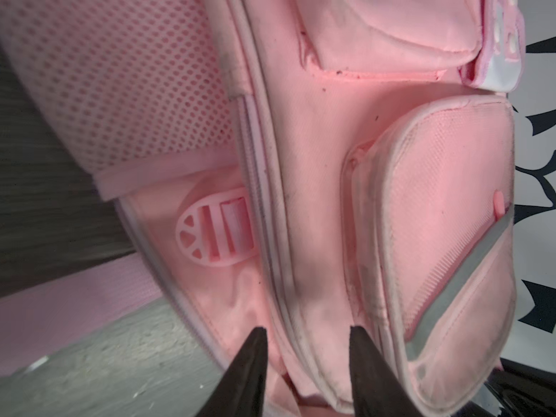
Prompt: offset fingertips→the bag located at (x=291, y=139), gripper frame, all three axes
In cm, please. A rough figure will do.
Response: Left: 0cm, then up: 7cm, then forward: 3cm

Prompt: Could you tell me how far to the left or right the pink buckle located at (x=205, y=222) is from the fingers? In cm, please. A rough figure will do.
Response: Left: 4cm

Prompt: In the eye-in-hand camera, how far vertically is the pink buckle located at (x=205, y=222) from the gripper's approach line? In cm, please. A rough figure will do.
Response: Up: 3cm

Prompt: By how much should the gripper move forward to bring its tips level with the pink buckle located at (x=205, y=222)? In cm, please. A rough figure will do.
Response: 3cm

